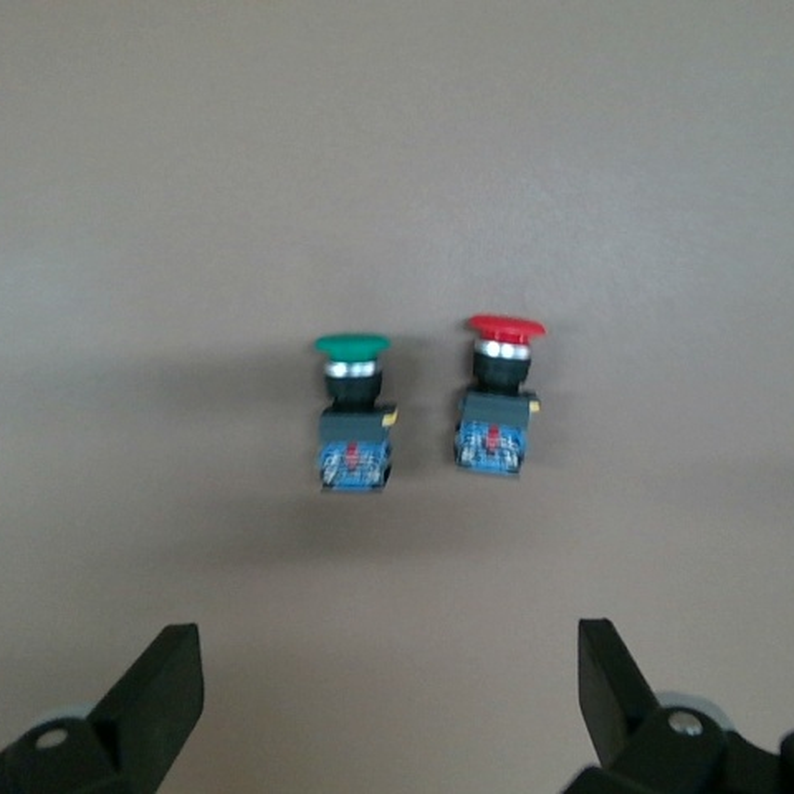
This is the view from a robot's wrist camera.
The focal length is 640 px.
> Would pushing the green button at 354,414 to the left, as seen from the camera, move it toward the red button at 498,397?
No.
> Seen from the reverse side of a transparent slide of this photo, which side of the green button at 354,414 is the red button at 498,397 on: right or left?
Left.
